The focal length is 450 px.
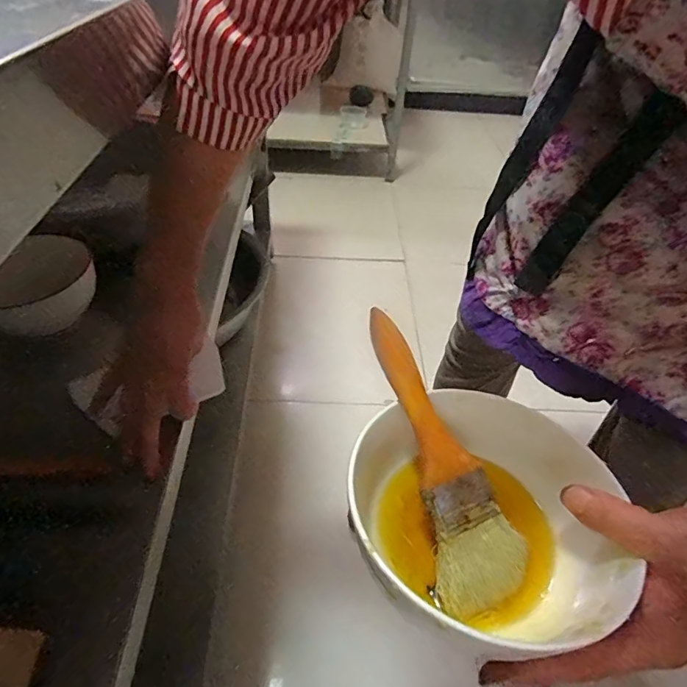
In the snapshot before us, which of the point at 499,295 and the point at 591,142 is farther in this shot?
the point at 499,295

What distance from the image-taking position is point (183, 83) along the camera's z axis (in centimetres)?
30.7

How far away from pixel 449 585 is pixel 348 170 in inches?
78.39

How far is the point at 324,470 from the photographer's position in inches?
36.91

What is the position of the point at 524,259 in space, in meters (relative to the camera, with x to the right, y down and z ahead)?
(0.203, -0.094, 0.503)

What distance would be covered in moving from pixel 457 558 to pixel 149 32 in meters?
0.380

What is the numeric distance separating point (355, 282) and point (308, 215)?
0.644m

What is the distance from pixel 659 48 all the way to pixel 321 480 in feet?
2.749

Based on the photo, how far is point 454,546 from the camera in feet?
0.808

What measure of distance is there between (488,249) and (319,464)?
1.923 feet

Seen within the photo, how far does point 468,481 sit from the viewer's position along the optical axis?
265mm

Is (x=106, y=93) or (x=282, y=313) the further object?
(x=282, y=313)

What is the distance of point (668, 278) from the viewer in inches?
17.44

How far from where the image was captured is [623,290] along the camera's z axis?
44.1 centimetres

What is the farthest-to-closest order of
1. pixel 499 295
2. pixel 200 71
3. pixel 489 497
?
1. pixel 499 295
2. pixel 200 71
3. pixel 489 497

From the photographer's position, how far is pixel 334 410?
3.410 ft

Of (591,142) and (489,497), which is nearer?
(489,497)

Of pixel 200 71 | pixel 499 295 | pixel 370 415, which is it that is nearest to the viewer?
pixel 200 71

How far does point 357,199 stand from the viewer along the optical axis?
200.0 centimetres

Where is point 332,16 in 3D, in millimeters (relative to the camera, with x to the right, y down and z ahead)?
(-7, -201, 277)

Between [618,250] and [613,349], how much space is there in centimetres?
10.5

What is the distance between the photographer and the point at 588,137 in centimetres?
43.2

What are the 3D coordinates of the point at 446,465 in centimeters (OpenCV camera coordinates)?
(6.0, 7.1, 26.1)
